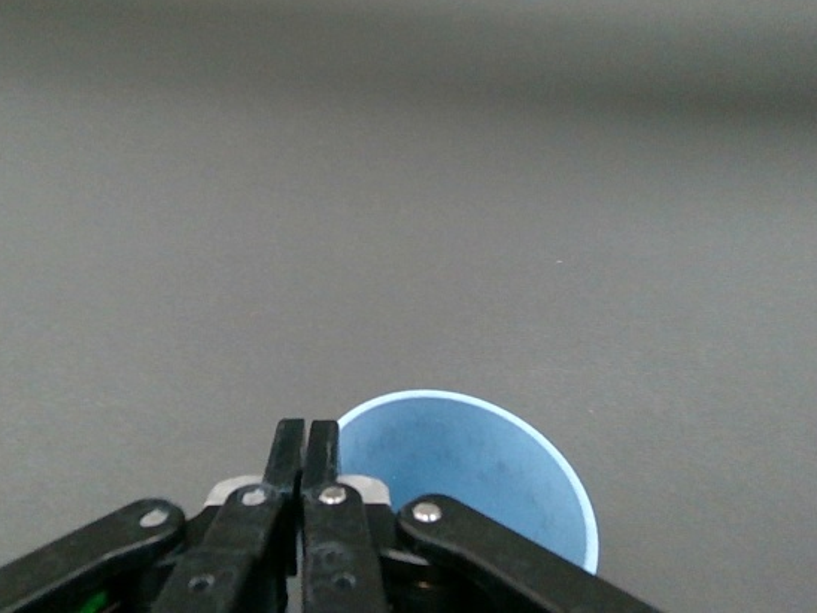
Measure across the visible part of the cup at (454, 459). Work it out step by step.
True size ≈ 6.6 cm
Edges: (338, 422), (590, 504)
Apparent size = √((590 − 338)² + (504 − 422)²) = 265 px
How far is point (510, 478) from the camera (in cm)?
16.6
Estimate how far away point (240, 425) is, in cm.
27.4
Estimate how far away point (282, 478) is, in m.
0.130
